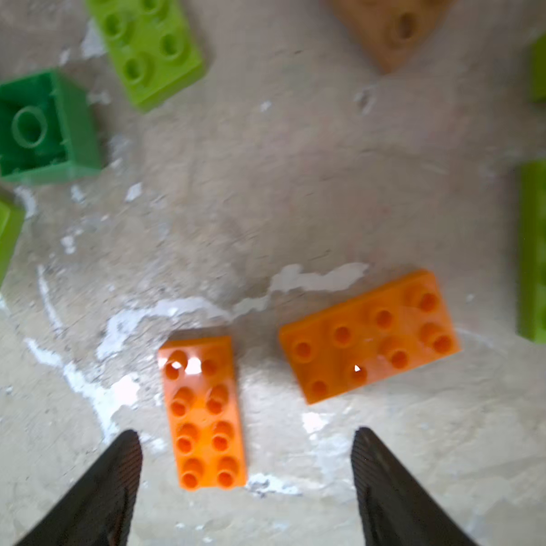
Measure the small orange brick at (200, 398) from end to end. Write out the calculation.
Real span ≈ 6.4 cm
Endpoints: (193, 338), (212, 487)
Span in the image = √((212 - 193)² + (487 - 338)²) = 150 px
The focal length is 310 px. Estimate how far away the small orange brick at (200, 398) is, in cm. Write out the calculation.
Distance from the camera = focal length × real span / span in the image = 310 × 6.4 / 150 = 13.2 cm
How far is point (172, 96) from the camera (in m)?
0.127
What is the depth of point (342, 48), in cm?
11.7
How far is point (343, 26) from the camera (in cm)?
11.6
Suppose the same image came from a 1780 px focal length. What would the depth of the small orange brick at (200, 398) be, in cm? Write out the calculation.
Distance from the camera = focal length × real span / span in the image = 1780 × 6.4 / 150 = 75.9 cm
